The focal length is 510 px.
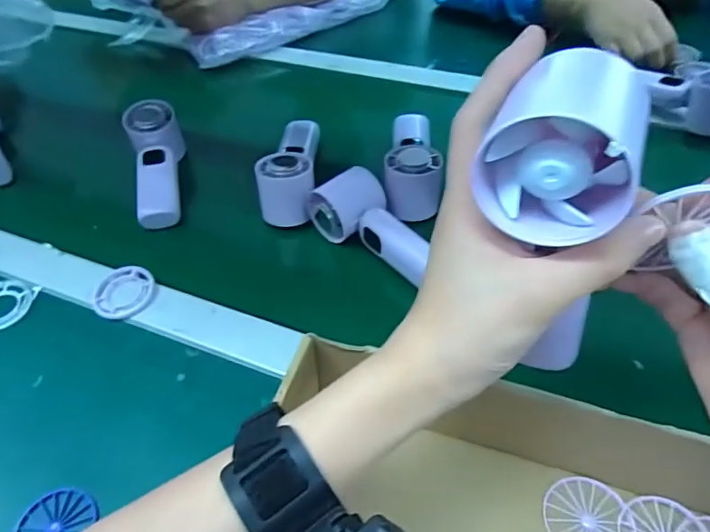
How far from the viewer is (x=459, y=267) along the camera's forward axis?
0.707 ft

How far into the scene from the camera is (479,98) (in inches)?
8.12

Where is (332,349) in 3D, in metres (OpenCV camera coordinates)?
(-0.014, 0.053, 0.324)

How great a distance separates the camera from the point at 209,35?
28.81 inches

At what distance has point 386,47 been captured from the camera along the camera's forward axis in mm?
997

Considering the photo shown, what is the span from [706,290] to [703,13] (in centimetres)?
80.1

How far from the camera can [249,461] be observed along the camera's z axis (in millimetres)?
205

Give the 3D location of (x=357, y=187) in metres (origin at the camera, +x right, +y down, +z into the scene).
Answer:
(0.002, -0.072, 0.468)

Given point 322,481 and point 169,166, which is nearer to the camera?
point 322,481

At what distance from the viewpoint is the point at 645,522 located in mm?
304

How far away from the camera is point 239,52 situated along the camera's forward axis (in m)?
0.72

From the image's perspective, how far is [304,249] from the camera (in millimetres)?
519

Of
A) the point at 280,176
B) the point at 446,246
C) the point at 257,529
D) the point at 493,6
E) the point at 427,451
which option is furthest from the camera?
the point at 493,6

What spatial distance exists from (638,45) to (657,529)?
0.56 m

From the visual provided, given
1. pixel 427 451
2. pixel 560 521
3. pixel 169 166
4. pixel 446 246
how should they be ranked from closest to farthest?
pixel 446 246
pixel 560 521
pixel 427 451
pixel 169 166

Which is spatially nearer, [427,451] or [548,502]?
[548,502]

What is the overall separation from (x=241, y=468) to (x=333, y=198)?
0.29 metres

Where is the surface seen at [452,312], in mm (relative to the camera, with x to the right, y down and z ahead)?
(41, 20, 214)

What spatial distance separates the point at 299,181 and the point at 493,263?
11.76 inches

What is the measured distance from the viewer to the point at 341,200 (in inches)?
17.94

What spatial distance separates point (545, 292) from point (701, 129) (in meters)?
0.51

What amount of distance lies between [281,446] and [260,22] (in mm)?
699

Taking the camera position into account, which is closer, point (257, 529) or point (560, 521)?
point (257, 529)
